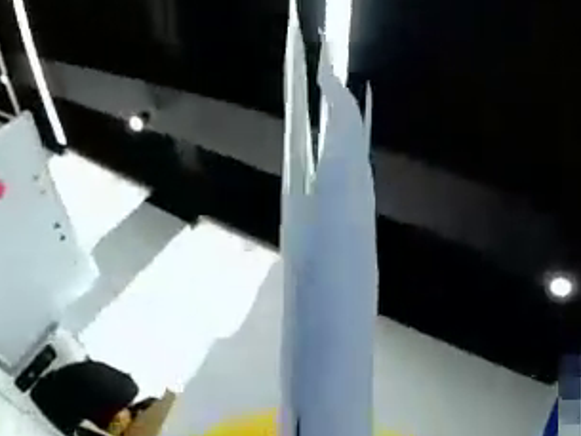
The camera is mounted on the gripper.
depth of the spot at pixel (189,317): 309 centimetres.
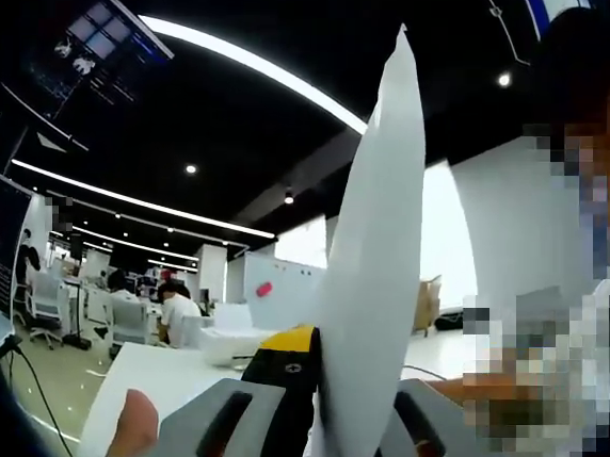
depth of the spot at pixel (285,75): 143 centimetres.
